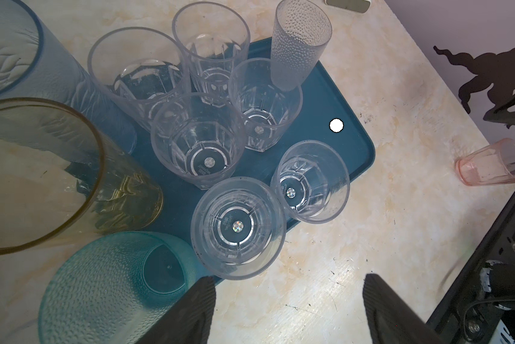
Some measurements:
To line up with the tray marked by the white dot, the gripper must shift right.
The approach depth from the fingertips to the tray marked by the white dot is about 28.9 cm.
